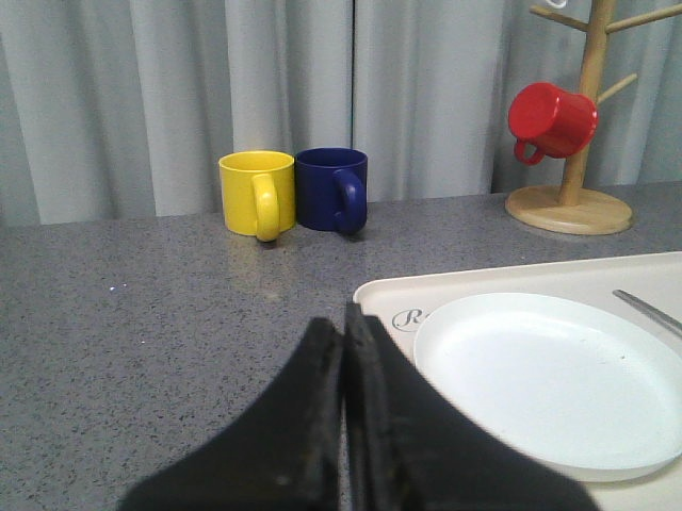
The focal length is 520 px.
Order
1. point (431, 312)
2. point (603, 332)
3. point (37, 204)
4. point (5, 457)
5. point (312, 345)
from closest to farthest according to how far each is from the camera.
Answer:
point (312, 345) < point (5, 457) < point (603, 332) < point (431, 312) < point (37, 204)

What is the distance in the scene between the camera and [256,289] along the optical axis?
501 mm

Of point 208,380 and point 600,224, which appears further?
point 600,224

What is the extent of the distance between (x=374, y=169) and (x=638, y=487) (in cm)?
48.0

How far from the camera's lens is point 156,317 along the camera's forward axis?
45.7 cm

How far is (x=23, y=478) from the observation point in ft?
0.994

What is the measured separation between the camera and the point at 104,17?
0.614m

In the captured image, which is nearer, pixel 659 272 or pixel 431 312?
pixel 431 312

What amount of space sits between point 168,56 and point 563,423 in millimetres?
543

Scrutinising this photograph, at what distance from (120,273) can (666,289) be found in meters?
0.531

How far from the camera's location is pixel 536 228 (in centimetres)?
62.9

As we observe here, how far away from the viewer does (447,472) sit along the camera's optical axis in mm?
61

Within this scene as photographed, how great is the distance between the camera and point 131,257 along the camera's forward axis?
0.569 m

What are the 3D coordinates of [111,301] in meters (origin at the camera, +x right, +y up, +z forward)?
(-0.212, -0.064, 0.483)

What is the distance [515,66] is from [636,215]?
246 millimetres

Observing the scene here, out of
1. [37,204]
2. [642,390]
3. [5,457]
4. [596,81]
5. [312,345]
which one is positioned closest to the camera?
[312,345]

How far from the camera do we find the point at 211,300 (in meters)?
0.483

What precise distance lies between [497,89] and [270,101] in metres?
0.293

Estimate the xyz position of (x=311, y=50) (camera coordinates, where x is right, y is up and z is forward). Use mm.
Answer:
(-37, 220, 636)

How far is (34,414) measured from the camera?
350mm

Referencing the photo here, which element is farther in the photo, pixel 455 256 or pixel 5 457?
pixel 455 256

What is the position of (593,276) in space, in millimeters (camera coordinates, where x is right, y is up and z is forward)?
(246, -44, 515)

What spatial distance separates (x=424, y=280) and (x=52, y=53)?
0.479 m
